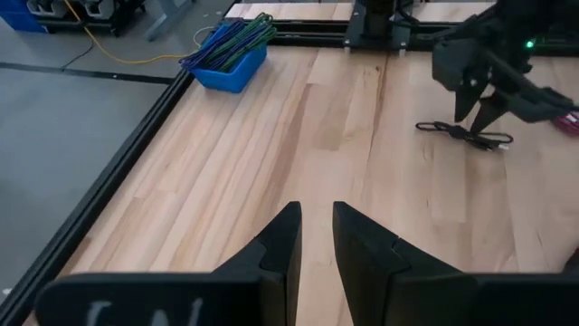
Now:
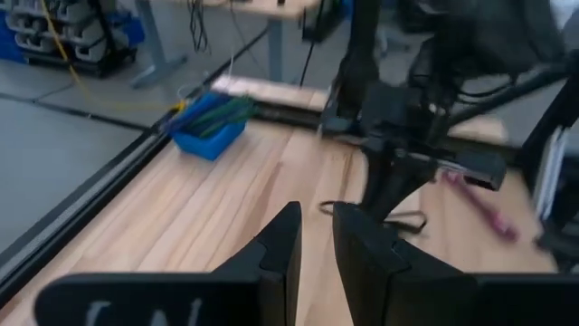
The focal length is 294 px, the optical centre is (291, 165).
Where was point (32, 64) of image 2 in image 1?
[51, 32]
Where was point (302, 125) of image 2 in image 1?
[327, 43]
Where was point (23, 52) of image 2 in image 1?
[39, 19]
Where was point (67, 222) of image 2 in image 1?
[112, 168]
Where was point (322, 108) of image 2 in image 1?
[348, 18]
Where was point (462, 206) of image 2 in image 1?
hidden
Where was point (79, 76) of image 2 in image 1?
[96, 37]
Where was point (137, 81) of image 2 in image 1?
[152, 33]
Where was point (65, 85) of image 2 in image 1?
[86, 49]
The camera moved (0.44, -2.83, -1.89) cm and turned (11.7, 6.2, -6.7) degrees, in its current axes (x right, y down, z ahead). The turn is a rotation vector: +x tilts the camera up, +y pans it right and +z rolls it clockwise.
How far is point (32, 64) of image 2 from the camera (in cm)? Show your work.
Match in image 1: (51, 32)
Lens distortion: small
Without the rotation = (51, 32) rotated by (-11.7, -6.2, 6.7) degrees = (30, 62)
Disparity in x = 30 - 32 = -2 px, too small to triangulate
Depth ≈ 281.6 cm
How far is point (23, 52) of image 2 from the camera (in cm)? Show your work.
Match in image 1: (39, 19)
Lens distortion: small
Without the rotation = (39, 19) rotated by (-11.7, -6.2, 6.7) degrees = (21, 48)
Disparity in y = 48 - 52 = -4 px, too small to triangulate
Depth ≈ 273.4 cm
